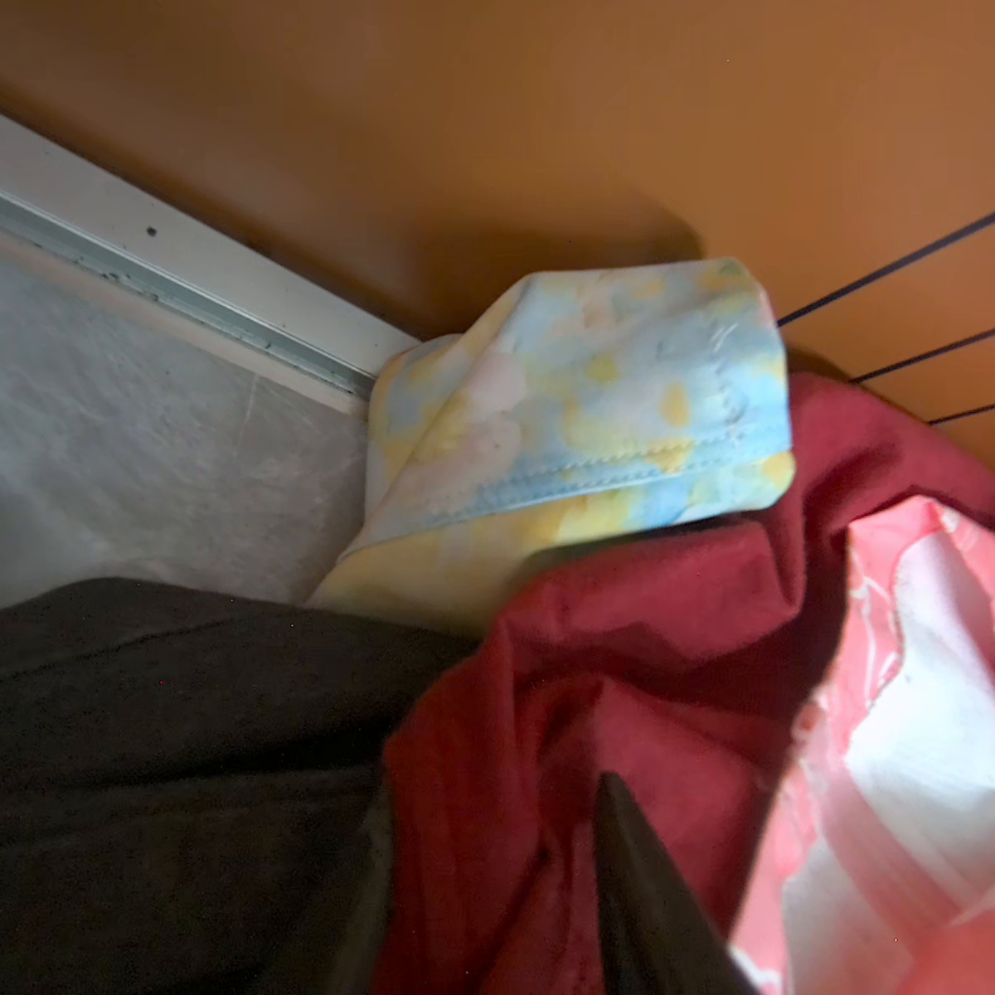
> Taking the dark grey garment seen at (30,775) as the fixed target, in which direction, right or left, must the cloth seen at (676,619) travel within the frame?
left
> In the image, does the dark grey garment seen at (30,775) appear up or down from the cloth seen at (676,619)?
down
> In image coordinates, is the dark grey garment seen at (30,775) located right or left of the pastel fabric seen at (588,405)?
left
